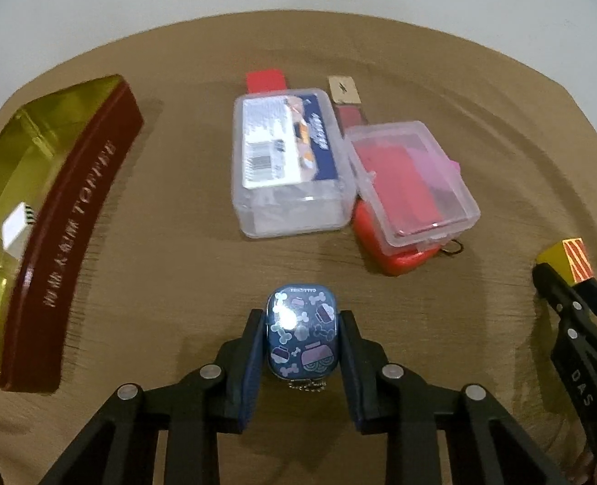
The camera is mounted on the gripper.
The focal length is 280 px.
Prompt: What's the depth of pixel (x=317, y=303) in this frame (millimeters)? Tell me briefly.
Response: The estimated depth of pixel (x=317, y=303) from the camera is 106 millimeters.

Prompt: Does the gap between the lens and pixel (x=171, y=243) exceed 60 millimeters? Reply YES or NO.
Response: YES

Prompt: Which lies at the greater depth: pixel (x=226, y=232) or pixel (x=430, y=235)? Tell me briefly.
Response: Of pixel (x=226, y=232) and pixel (x=430, y=235), the one with the larger depth is pixel (x=226, y=232).

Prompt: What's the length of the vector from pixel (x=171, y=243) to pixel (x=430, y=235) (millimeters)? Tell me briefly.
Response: The distance from pixel (x=171, y=243) to pixel (x=430, y=235) is 125 millimeters.

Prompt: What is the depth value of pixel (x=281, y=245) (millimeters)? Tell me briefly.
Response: The distance from the camera to pixel (x=281, y=245) is 135 millimeters.

